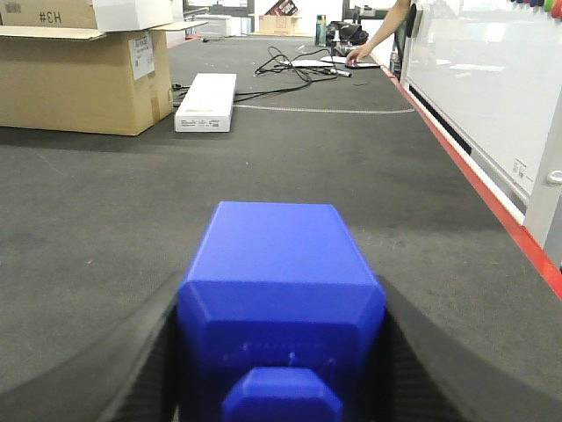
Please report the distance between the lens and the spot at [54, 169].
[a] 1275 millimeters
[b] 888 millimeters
b
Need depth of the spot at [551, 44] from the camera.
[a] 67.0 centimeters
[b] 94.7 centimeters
a
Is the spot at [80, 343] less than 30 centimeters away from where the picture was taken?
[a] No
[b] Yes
a
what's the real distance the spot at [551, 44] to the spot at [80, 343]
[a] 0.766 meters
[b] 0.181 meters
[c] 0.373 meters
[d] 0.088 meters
a
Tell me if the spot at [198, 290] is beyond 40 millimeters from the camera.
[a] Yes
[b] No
a
